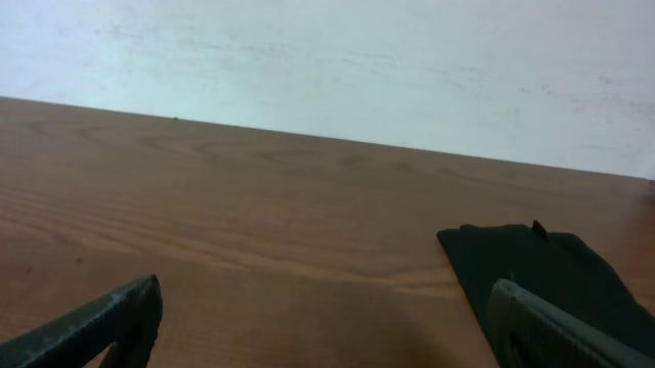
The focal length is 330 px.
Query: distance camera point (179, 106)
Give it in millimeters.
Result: The z-distance from the camera to point (179, 106) is 610 mm.
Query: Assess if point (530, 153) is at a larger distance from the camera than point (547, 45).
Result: yes
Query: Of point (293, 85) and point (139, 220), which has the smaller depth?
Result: Out of point (293, 85) and point (139, 220), closest to the camera is point (139, 220).
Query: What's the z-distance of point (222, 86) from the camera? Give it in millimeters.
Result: From where the picture was taken, point (222, 86) is about 582 mm away.
